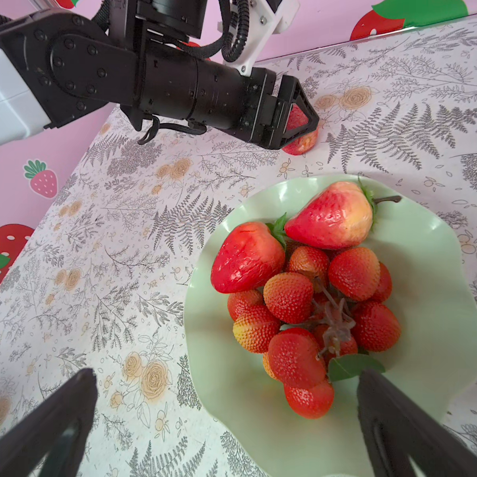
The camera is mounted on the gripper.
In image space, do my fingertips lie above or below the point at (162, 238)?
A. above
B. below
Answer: B
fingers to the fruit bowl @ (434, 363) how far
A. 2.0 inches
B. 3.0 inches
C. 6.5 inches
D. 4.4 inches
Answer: C
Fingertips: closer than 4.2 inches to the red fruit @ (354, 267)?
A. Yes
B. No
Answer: B
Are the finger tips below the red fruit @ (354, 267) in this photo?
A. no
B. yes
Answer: B
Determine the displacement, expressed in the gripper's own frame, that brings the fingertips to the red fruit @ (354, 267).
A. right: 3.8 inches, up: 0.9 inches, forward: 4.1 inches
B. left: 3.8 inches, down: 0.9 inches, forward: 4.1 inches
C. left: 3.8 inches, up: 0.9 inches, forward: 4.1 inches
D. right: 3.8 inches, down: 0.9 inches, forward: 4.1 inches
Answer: D
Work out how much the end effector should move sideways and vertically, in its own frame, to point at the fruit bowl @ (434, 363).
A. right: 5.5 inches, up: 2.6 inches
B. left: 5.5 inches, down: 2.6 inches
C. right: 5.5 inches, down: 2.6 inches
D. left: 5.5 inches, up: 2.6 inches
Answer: C
